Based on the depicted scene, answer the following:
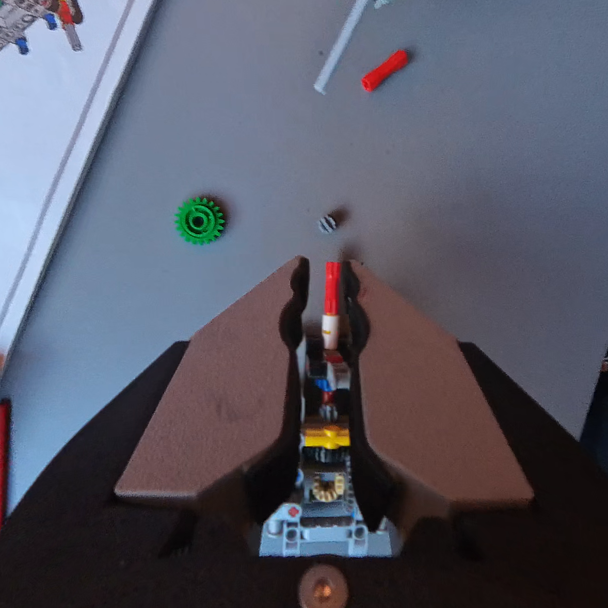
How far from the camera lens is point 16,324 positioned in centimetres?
18.8

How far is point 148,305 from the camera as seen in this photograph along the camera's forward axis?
7.78 inches

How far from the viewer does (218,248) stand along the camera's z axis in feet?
0.654

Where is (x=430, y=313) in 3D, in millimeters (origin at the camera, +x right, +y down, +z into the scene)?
(66, 5, 212)

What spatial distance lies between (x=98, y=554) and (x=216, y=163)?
0.171 metres

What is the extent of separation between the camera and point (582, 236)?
21.8 cm

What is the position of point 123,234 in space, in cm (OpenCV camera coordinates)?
(-8.2, -3.1, 19.5)

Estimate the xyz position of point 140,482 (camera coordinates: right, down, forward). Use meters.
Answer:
(-0.026, 0.028, 0.068)

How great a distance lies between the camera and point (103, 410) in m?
0.081

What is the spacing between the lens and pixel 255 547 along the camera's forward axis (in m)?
0.167

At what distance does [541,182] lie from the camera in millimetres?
214

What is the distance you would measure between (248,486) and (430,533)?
0.029m

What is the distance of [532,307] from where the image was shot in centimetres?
21.8

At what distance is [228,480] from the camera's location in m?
0.067
